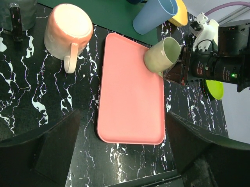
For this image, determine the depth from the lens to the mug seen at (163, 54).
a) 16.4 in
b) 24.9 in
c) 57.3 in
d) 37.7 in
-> a)
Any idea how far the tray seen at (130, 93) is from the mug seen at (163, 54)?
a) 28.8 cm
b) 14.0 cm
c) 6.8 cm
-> b)
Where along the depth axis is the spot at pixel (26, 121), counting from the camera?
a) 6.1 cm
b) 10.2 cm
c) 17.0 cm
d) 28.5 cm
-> d)
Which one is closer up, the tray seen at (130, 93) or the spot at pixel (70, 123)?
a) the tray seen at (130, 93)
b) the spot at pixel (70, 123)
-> b)
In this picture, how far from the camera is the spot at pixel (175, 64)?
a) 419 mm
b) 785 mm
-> a)
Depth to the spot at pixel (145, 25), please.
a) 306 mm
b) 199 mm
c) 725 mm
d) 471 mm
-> d)
